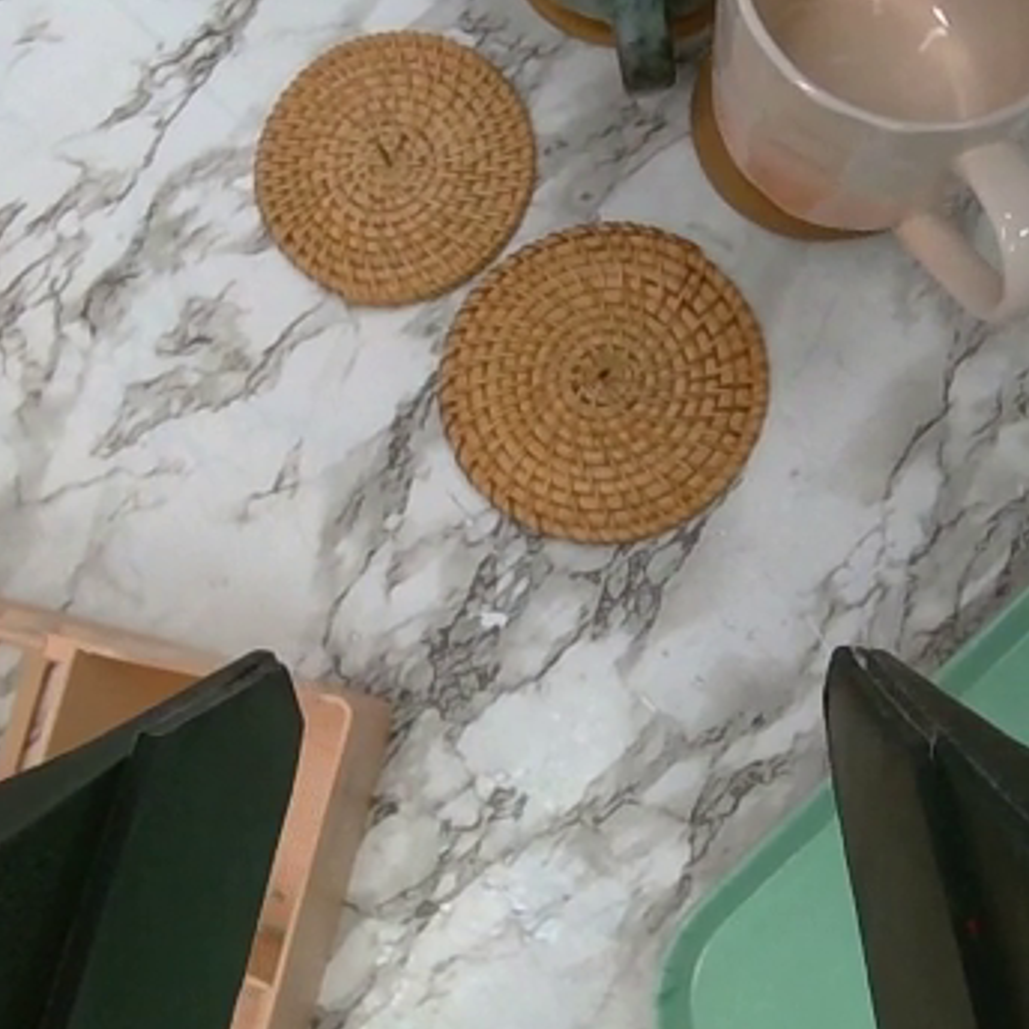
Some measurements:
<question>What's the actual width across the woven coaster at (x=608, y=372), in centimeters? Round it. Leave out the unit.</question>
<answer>11</answer>
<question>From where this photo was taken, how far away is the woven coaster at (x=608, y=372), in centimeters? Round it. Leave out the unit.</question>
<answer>38</answer>
